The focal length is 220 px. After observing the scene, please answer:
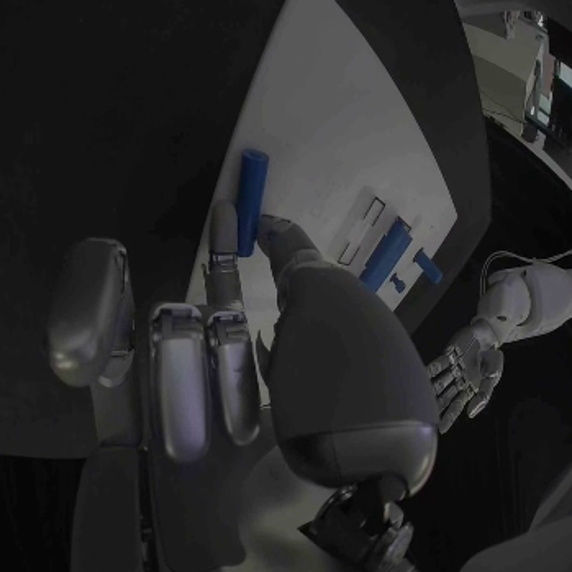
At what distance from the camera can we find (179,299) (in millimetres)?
141

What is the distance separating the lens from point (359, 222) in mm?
182

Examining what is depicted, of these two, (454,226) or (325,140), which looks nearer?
(325,140)

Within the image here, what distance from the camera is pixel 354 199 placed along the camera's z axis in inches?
6.53

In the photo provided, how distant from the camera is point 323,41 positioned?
8.8 cm

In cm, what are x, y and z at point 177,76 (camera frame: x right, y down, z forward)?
(-4.5, -7.4, 7.2)

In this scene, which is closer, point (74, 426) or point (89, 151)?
point (89, 151)

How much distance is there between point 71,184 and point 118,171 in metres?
0.03

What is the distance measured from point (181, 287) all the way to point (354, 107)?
14.8 centimetres

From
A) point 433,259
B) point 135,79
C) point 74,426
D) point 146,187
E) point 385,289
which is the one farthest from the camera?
point 433,259

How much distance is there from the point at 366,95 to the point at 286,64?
0.06 meters

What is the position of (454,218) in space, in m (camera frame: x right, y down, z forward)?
(0.295, -0.090, 0.317)

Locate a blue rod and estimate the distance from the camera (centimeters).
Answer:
(251, 192), 11.3 centimeters

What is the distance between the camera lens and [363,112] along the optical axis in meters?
0.12

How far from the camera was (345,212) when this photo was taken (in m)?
0.17

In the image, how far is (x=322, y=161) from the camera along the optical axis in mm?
132

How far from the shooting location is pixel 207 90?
8.2cm

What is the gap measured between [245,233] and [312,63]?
0.09 meters
